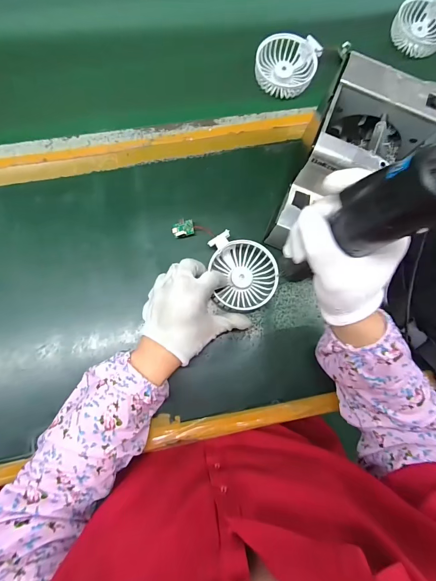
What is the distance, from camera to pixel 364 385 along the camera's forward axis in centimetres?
30.8

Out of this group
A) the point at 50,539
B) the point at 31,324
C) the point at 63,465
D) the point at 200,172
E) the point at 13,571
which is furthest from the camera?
the point at 200,172

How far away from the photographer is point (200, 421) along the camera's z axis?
40.3 cm

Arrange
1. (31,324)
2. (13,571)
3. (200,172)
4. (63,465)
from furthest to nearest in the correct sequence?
(200,172) → (31,324) → (63,465) → (13,571)

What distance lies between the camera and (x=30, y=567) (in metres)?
0.261

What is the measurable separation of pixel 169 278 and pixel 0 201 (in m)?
0.271

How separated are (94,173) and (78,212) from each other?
0.061 metres

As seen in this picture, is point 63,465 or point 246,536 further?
point 63,465

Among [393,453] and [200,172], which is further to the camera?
[200,172]

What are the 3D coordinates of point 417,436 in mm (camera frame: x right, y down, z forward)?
(196, 143, 313)

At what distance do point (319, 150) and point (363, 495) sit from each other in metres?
0.312

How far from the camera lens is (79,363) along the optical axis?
0.408 metres

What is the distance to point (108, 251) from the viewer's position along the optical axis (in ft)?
1.450

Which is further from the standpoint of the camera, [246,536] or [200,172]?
[200,172]

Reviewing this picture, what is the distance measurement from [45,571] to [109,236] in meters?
0.358

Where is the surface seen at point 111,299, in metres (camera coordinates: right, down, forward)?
(-0.144, 0.012, 0.429)

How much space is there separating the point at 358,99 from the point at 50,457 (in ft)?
1.631

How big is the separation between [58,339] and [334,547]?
1.196 feet

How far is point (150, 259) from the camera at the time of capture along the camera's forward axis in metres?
0.439

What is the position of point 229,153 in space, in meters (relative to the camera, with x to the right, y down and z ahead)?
(0.016, -0.198, 0.461)

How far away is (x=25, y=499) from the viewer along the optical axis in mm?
309

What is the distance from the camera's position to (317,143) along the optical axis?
12.29 inches

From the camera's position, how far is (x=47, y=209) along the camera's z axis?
442 mm
